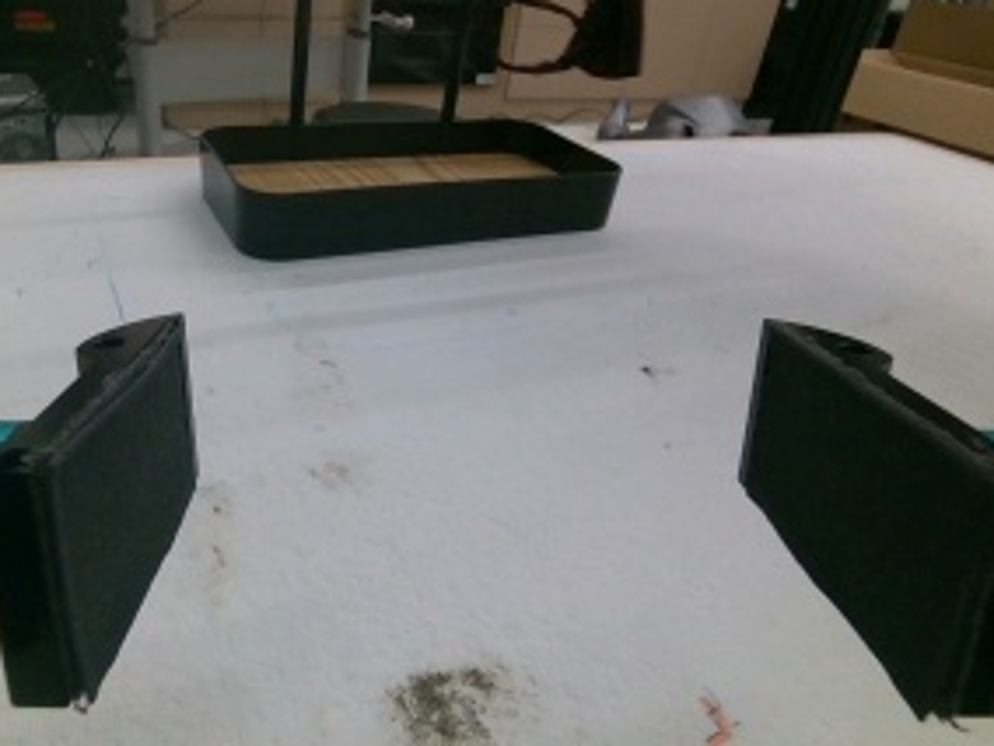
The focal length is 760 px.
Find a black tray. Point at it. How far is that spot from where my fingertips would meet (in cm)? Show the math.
Where the fingertips would meet: pixel (460, 376), depth ≈ 11.4 cm
Black tray: pixel (547, 183), depth ≈ 36.2 cm
Ahead = object depth − fingertip depth = 36.2 − 11.4 = 24.8 cm
Right of the fingertips ≈ 6.3 cm
Down from the fingertips ≈ -7.5 cm
Distance = √(ahead² + right² + down²) = √(24.8² + 6.3² + (-7.5)²) = 26.7 cm
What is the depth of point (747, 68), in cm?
305.2
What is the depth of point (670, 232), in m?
0.40
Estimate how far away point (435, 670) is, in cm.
16.3
